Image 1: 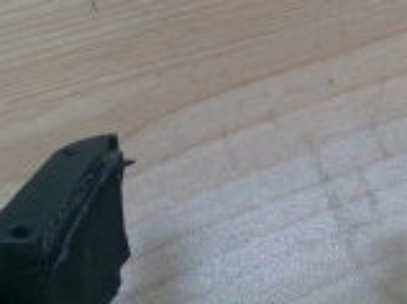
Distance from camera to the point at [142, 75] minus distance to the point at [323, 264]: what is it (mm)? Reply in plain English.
The extra depth of the point at [142, 75] over the point at [323, 264] is 22 mm.
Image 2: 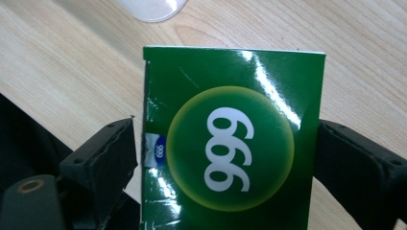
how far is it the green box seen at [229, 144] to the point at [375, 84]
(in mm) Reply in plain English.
The real-world distance between the green box seen at [229, 144] and the point at [375, 84] is approximately 145 mm.
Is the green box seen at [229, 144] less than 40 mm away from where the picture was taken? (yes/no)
no
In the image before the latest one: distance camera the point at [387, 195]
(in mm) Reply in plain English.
The camera sees the point at [387, 195] at a depth of 128 mm.
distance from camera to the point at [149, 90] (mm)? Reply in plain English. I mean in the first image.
Relative to the camera, the point at [149, 90] sits at a depth of 143 mm.
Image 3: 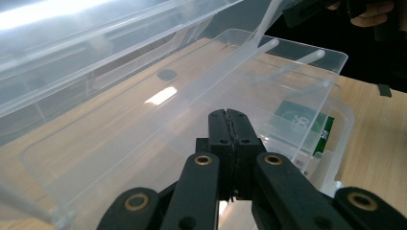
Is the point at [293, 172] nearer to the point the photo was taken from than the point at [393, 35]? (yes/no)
yes
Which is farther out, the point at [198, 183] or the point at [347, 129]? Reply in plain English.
Between the point at [198, 183] and the point at [347, 129], the more distant from the lens is the point at [347, 129].
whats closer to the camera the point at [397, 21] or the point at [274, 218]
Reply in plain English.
Weighing the point at [397, 21] against the point at [274, 218] for camera distance, the nearer is the point at [274, 218].
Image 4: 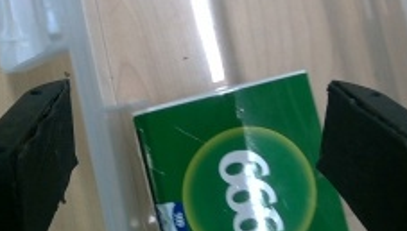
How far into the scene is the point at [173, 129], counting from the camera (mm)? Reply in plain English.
The point at [173, 129] has a depth from the camera of 157 mm.
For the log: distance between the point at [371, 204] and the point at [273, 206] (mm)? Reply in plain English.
The point at [371, 204] and the point at [273, 206] are 80 mm apart.
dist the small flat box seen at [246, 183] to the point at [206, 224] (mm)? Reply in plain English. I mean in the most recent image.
The point at [206, 224] lies at a distance from the small flat box seen at [246, 183] of about 23 mm.
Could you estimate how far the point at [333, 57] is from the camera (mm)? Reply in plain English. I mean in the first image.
The camera is separated from the point at [333, 57] by 142 mm.
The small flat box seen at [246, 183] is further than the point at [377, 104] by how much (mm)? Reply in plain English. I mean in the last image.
Taking the point at [377, 104] as the reference, the small flat box seen at [246, 183] is farther away by 75 mm.
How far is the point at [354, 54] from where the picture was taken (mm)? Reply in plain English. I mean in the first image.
The point at [354, 54] is at a depth of 142 mm.
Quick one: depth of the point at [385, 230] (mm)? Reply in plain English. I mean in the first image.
In camera coordinates, the point at [385, 230] has a depth of 125 mm.
